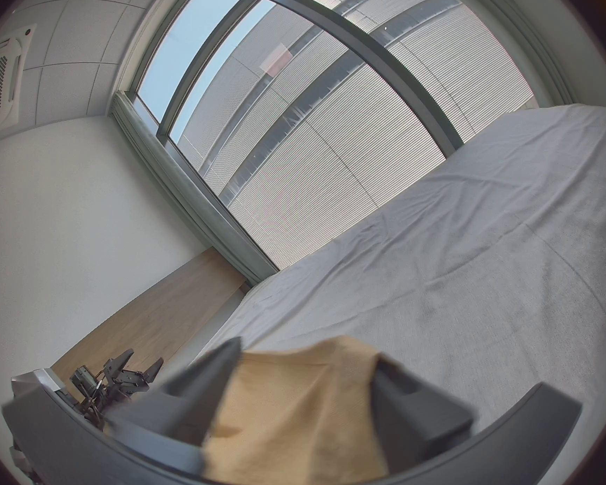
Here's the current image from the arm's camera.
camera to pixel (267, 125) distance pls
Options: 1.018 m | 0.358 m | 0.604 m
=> 1.018 m
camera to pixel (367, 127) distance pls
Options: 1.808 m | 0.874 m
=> 0.874 m
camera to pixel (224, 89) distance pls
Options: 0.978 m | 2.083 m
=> 0.978 m
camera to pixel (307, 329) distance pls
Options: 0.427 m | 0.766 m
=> 0.427 m
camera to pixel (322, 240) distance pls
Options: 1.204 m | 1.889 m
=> 1.204 m
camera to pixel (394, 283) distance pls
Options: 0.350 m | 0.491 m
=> 0.350 m
